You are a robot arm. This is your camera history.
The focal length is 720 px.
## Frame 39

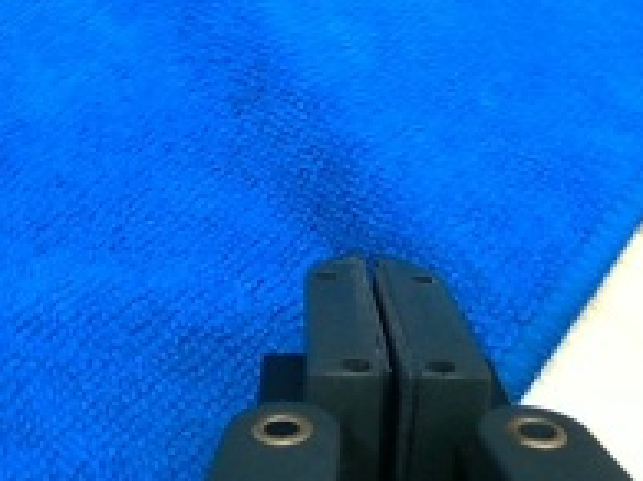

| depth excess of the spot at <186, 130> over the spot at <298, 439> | 9.3 cm. |
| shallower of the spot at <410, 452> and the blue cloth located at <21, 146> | The spot at <410, 452>. |
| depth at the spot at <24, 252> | 13.5 cm. |
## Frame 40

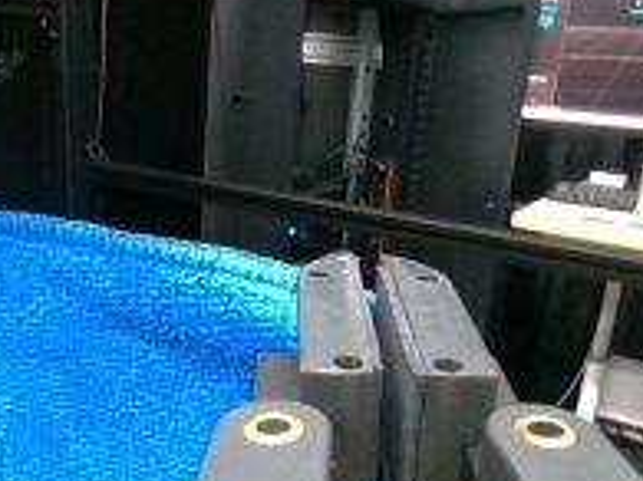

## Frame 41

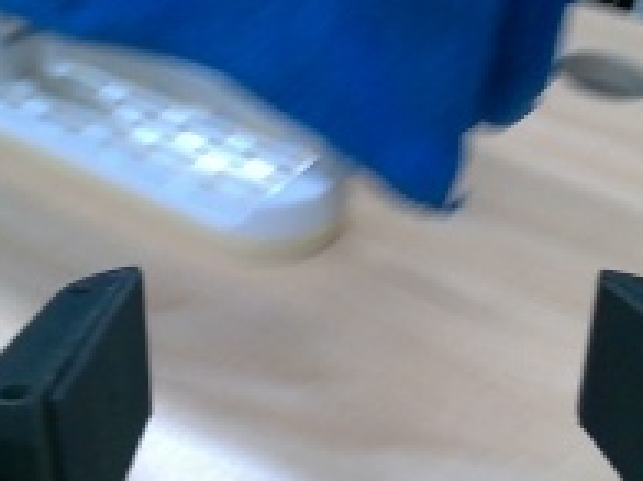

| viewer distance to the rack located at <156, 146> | 27.0 cm. |
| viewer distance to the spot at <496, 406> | 20.8 cm. |
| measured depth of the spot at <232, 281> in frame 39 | 13.2 cm. |
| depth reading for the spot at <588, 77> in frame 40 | 145.7 cm. |
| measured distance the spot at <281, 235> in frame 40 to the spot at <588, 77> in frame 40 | 71.4 cm. |
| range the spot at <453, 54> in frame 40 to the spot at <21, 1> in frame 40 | 100.7 cm. |
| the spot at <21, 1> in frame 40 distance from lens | 132.0 cm. |
